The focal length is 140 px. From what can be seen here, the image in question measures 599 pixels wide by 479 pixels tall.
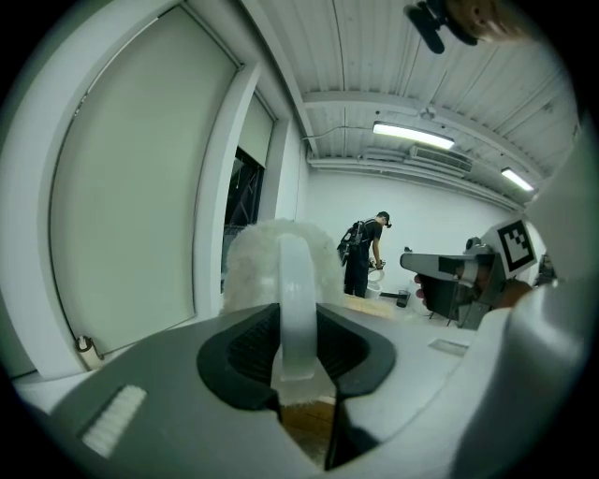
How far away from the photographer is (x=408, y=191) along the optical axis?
2.42 m

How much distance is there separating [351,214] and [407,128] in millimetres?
1747

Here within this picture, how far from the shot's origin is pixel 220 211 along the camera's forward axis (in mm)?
812

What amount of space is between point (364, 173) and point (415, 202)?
48.17 inches

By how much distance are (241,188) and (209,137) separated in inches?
31.40

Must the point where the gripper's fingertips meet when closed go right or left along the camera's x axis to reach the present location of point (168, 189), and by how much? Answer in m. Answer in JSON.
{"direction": "left", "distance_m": 0.722}

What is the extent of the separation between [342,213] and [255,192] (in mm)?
1803

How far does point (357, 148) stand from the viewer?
2370mm

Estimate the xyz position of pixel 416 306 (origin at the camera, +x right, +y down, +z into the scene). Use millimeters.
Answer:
(2068, 1197, 1900)

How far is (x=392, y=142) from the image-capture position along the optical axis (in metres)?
1.94

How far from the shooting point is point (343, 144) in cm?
235.8

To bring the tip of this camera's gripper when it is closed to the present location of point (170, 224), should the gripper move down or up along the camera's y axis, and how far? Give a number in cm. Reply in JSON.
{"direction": "up", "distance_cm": 12.8}

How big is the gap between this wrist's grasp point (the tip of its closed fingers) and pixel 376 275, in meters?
2.78

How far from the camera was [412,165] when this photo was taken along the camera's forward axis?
2.03 meters

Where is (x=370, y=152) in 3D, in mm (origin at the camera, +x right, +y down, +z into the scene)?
(1366, -1619, 2251)

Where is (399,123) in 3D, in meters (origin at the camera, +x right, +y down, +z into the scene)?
(1.497, -1.696, 1.466)

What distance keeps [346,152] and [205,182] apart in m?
2.79

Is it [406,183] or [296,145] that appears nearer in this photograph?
[296,145]

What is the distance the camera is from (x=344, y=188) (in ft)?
8.95

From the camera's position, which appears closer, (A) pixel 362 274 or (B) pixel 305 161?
(A) pixel 362 274

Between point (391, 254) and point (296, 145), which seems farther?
point (391, 254)

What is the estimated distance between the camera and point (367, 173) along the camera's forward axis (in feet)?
8.48

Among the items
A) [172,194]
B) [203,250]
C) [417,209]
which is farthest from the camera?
[417,209]

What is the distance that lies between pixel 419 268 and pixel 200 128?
1.23m

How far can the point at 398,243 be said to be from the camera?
247.8cm

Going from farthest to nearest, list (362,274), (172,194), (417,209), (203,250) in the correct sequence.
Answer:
(417,209)
(362,274)
(203,250)
(172,194)

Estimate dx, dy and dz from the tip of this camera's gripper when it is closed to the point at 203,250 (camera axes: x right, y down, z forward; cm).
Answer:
(-59.6, 2.4, 68.4)
